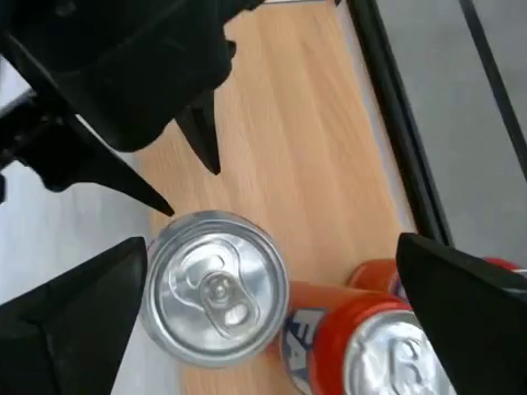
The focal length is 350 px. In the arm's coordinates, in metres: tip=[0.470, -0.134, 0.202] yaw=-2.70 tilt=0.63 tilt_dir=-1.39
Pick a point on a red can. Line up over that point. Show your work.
Red can: at (351, 336)
Spot straight below the gripper: (212, 273)
Error right in the picture ≈ 0.049 m
Error up in the picture ≈ -0.031 m
Picture right, in the arm's axes = (cos(yaw), sin(yaw)) = (cos(-2.70), sin(-2.70)) = (-0.904, -0.427)
Picture up, in the arm's axes = (-sin(yaw), cos(yaw)) = (0.427, -0.904)
Move = error right · picture right + error up · picture up = 0.049 · (-0.904, -0.427) + (-0.031) · (0.427, -0.904) = (-0.058, 0.007) m
Goal = tip + move = (0.470, -0.134) + (-0.058, 0.007) = (0.412, -0.127) m
Distance to move = √((-0.058)² + 0.007²) = 0.058 m
Already lined up (within 0.02 m)? 0.058 ≥ 0.02, so no
